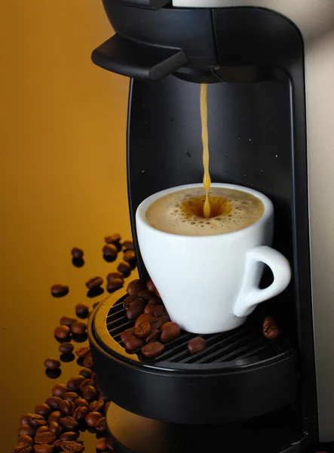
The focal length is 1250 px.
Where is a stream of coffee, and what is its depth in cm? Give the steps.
Location: (204, 148)
Edge pixels: (203, 83), (207, 217)
Apparent span = √((207 - 203)² + (217 - 83)²) = 134 px
Physical span ≈ 6.8 cm
Distance from the camera = focal length · physical span / apparent span = 1250 · 6.8 / 134 = 63.4 cm
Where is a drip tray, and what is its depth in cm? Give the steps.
Location: (193, 377)
Edge pixels: (93, 359), (295, 386)
Apparent span = √((295 - 93)² + (386 - 359)²) = 204 px
Physical span ≈ 9.8 cm
Distance from the camera = focal length · physical span / apparent span = 1250 · 9.8 / 204 = 60.0 cm
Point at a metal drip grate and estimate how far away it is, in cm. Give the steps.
Location: (215, 343)
Edge pixels: (108, 331), (284, 349)
Apparent span = √((284 - 108)² + (349 - 331)²) = 177 px
Physical span ≈ 8.8 cm
Distance from the camera = focal length · physical span / apparent span = 1250 · 8.8 / 177 = 62.1 cm
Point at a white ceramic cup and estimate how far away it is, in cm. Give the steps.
Location: (211, 268)
Edge pixels: (143, 259), (289, 278)
Apparent span = √((289 - 143)² + (278 - 259)²) = 147 px
Physical span ≈ 7.2 cm
Distance from the camera = focal length · physical span / apparent span = 1250 · 7.2 / 147 = 61.2 cm
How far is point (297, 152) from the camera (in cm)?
57.4
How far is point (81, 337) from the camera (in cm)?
73.8
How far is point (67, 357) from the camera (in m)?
0.72
